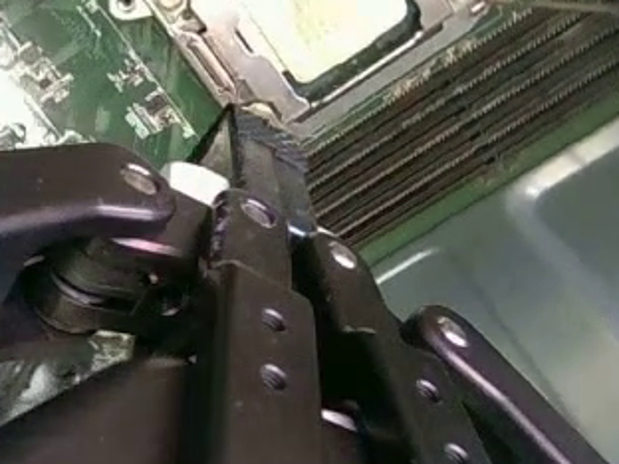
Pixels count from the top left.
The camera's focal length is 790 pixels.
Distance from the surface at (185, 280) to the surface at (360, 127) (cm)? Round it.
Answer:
14 centimetres
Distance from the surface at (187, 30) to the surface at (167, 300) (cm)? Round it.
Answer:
13 centimetres
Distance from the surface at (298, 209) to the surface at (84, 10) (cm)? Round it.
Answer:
12 centimetres
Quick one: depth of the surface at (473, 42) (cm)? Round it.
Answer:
25 centimetres
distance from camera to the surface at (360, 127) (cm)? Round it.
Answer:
25 centimetres
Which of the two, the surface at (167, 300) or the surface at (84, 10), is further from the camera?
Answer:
The surface at (84, 10)
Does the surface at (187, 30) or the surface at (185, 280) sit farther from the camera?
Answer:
The surface at (187, 30)
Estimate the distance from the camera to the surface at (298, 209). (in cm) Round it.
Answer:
15 centimetres
